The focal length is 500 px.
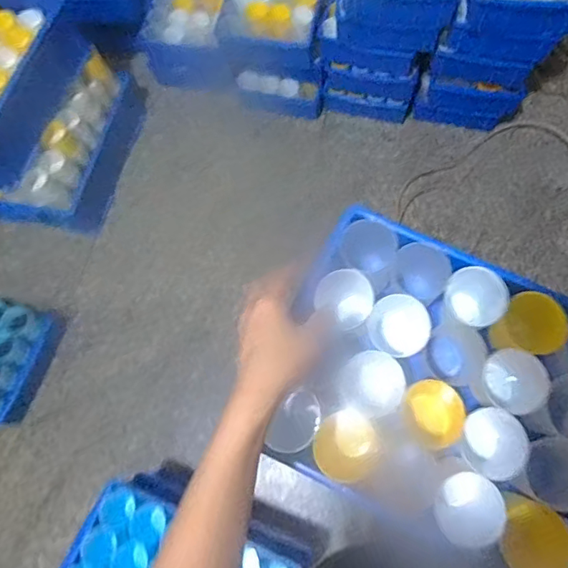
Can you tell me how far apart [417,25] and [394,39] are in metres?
0.077

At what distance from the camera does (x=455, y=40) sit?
120.4cm

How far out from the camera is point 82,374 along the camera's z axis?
1.387 meters

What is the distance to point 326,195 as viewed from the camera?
1483 mm

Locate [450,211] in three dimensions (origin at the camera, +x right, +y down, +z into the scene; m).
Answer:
(0.490, -0.214, 1.395)

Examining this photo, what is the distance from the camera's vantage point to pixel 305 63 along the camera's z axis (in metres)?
1.423

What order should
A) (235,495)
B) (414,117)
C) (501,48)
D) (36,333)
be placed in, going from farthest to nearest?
(414,117) > (36,333) > (501,48) > (235,495)

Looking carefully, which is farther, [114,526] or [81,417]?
[81,417]

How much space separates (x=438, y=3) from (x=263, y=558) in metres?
1.214

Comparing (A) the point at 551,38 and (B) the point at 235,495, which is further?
(A) the point at 551,38

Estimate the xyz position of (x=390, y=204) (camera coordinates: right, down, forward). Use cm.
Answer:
(31.9, -23.9, 143.1)

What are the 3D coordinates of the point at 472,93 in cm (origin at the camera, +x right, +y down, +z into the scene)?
(55.1, -55.8, 134.6)

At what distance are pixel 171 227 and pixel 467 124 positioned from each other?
0.949 metres

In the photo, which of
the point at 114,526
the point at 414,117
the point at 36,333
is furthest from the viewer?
the point at 414,117

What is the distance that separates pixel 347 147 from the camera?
4.913 ft

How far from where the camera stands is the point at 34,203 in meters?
1.384

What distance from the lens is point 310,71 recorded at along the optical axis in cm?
143.2

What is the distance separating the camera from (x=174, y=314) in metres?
1.433

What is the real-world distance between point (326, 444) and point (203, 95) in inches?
51.56

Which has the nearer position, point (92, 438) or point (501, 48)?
point (501, 48)

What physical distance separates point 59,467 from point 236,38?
3.941 ft

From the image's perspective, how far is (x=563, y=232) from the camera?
1.361m

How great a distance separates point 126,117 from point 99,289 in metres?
0.510
